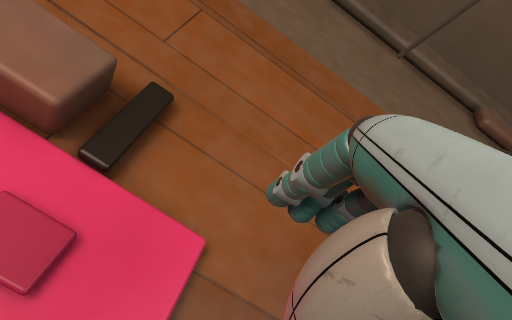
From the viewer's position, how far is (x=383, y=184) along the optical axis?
0.337 feet

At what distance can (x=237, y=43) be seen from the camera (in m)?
0.614

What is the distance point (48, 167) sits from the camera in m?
0.320

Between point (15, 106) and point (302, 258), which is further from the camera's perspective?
point (302, 258)

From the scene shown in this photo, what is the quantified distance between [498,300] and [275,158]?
443 millimetres

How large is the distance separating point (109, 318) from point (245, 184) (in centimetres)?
21.8

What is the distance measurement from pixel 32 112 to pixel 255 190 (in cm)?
25.6

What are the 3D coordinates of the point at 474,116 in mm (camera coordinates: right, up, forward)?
(752, 150, 1197)

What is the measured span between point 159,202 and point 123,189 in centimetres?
4.1

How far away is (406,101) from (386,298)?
1022 millimetres

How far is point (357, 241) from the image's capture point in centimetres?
8.7

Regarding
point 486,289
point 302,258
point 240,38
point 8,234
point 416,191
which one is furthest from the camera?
point 240,38

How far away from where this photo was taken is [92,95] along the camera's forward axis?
0.371 meters

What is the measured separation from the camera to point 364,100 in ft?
2.437

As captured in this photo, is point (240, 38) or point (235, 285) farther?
point (240, 38)

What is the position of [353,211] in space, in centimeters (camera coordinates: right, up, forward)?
(6.1, -3.2, 21.9)

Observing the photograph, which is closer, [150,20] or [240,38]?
[150,20]

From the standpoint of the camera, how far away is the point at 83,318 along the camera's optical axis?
0.889 feet

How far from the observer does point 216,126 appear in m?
0.475

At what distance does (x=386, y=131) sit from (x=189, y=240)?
0.904 feet

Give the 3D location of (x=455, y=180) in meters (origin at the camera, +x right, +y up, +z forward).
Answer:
(0.046, -0.005, 0.080)

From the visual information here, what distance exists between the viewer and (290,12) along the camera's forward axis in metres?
0.928

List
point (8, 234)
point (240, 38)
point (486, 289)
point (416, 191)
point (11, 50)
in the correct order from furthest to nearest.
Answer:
point (240, 38) → point (11, 50) → point (8, 234) → point (416, 191) → point (486, 289)
